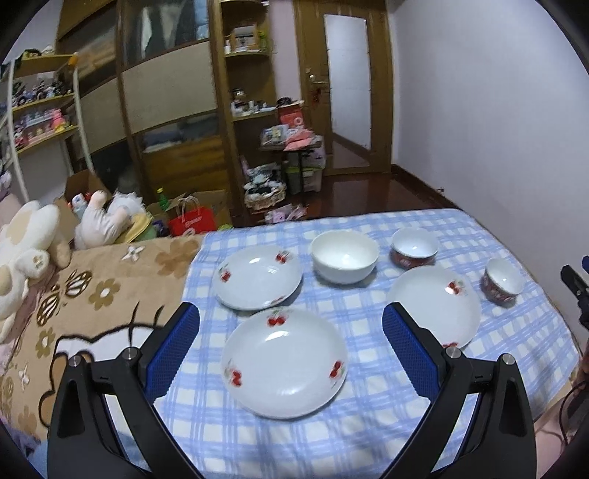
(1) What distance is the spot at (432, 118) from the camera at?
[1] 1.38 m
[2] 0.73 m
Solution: [1] 1.38 m
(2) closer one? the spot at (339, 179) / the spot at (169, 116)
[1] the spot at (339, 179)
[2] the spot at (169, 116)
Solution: [2] the spot at (169, 116)
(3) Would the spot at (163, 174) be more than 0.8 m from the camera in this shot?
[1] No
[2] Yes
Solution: [2] Yes
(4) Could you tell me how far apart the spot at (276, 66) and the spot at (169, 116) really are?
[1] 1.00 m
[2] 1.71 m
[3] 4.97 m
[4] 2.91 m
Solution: [1] 1.00 m
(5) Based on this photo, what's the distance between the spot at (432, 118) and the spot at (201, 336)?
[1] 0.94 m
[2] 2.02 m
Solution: [2] 2.02 m
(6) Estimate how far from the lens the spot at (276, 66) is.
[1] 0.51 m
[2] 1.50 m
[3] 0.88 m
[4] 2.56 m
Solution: [2] 1.50 m
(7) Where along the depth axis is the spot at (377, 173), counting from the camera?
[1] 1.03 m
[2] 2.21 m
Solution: [2] 2.21 m
